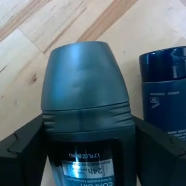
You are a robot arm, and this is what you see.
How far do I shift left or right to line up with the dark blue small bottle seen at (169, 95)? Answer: 4.4 cm right
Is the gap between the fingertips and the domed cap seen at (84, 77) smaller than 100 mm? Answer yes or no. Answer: yes
